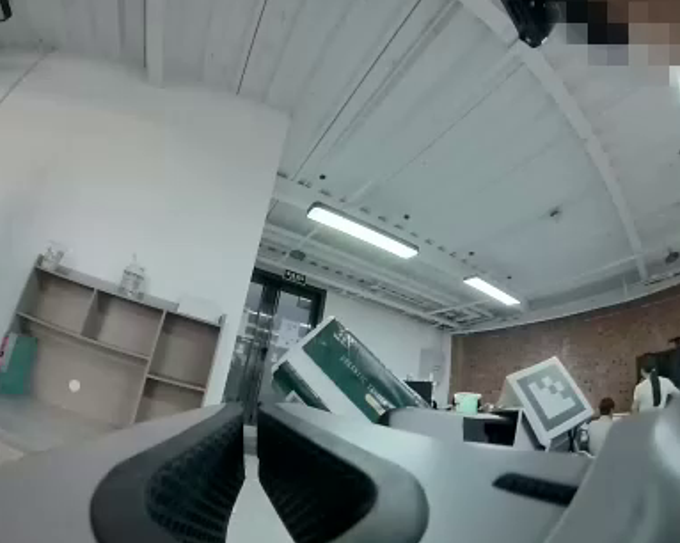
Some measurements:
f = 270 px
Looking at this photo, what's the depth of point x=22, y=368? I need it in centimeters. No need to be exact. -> approx. 54 centimeters
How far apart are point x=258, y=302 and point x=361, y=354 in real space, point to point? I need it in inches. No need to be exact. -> approx. 146 inches
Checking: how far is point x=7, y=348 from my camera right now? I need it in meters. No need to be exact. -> approx. 0.47 meters
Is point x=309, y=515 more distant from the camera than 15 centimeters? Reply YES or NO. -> NO
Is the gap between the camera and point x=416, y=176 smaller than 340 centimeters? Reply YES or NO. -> YES
